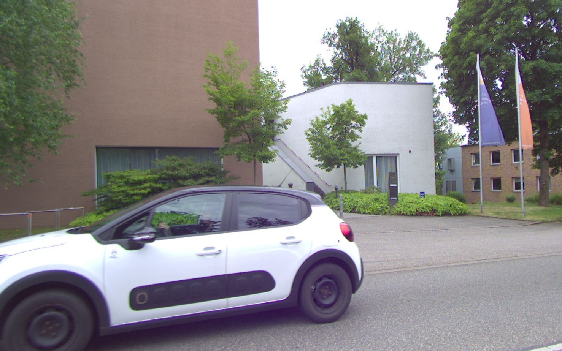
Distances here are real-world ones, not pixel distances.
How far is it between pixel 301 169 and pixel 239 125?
25.1 feet

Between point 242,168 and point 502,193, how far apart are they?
92.7ft

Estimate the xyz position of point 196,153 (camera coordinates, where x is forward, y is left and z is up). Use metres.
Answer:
(16.15, 3.55, 0.90)

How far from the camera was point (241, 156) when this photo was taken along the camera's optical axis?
529 inches

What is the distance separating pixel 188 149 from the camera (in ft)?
52.7

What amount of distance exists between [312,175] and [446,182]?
110ft

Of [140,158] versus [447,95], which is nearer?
[140,158]

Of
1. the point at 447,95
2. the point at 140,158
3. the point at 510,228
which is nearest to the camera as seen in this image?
the point at 510,228

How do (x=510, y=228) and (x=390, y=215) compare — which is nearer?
(x=510, y=228)

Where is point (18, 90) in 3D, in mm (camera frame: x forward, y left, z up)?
(9313, 6157, 1927)

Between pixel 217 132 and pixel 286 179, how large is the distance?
8.40 metres

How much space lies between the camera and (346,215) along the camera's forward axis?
4.22 m

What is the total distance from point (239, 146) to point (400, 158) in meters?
12.7

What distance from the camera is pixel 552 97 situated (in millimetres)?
18333

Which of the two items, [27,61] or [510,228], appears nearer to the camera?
[27,61]

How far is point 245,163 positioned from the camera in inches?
640

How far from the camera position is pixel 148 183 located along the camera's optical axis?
1265 cm

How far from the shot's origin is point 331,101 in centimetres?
1999

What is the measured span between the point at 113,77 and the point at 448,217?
14.2 m

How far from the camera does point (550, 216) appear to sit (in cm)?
1449

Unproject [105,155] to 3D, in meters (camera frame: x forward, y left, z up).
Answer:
(15.06, 6.77, 0.73)

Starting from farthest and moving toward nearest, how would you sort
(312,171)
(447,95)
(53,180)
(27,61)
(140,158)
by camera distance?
(312,171), (447,95), (140,158), (53,180), (27,61)

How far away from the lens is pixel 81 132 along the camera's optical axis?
47.0 feet
